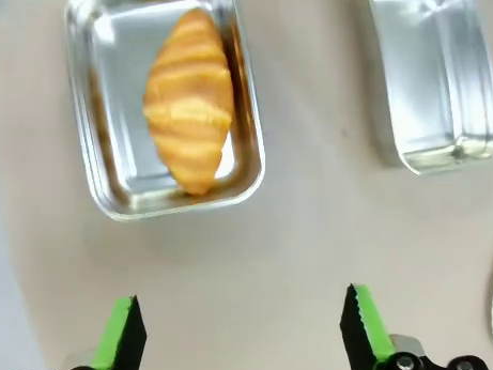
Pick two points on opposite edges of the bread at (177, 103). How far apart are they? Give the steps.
Physical span ~ 6.8 cm
Edges: (143, 106), (234, 99)
Apparent span = sqrt((234 - 143)**2 + (106 - 99)**2) = 91 px
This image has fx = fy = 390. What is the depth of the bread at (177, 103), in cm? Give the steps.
Depth = focal length * physical span / apparent span = 390 * 6.8 / 91 = 29.1 cm
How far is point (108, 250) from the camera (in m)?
0.33
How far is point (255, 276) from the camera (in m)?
0.35
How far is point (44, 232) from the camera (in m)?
0.33
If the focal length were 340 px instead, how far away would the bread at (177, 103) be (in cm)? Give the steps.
Depth = focal length * physical span / apparent span = 340 * 6.8 / 91 = 25.4 cm
